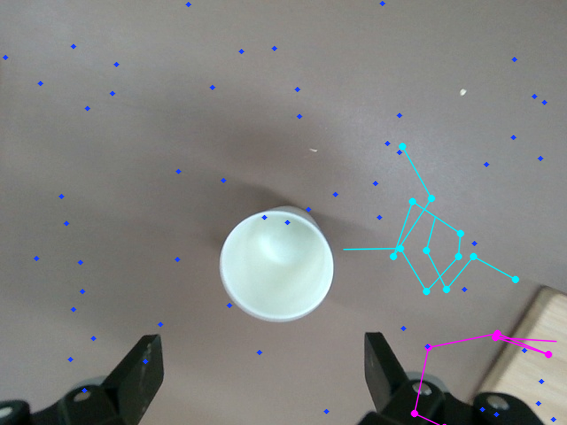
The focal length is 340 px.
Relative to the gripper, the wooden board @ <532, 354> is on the right.
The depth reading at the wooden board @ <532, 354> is 29.3 cm.
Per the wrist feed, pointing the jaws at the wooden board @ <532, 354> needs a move down.
